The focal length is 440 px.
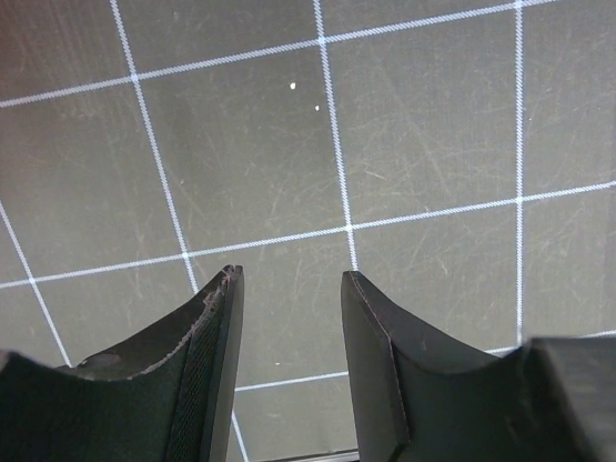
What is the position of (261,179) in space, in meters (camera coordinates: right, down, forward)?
(-0.028, -0.031, 0.258)

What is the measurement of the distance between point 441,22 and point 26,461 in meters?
0.250

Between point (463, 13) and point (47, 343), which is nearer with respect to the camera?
point (463, 13)

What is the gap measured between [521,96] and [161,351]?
0.789ft

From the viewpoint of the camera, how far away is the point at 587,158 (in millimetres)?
255

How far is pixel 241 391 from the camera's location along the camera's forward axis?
1.034 ft

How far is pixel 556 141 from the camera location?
252mm

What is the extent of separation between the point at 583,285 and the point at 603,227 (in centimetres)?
4.1

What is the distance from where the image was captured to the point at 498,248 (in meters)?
0.276

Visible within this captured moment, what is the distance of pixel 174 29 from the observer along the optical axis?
228 millimetres

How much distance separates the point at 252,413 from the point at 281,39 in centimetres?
25.6

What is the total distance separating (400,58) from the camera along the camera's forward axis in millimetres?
234

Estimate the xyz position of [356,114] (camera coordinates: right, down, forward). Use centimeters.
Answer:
(2.7, -6.5, 24.5)

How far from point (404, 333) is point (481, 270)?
215 millimetres

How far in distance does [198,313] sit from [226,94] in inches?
6.73

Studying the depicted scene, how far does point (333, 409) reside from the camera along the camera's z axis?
322 millimetres

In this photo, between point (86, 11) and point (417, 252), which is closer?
point (86, 11)

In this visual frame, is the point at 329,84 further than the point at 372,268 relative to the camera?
No

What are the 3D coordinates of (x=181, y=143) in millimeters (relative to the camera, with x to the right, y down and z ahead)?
(-73, -50, 250)

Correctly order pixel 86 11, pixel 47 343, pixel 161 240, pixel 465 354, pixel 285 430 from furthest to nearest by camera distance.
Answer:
pixel 285 430, pixel 47 343, pixel 161 240, pixel 86 11, pixel 465 354

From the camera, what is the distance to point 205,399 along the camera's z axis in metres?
0.087

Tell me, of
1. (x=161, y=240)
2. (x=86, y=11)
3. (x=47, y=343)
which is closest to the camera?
(x=86, y=11)

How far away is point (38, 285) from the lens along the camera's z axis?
0.282 metres
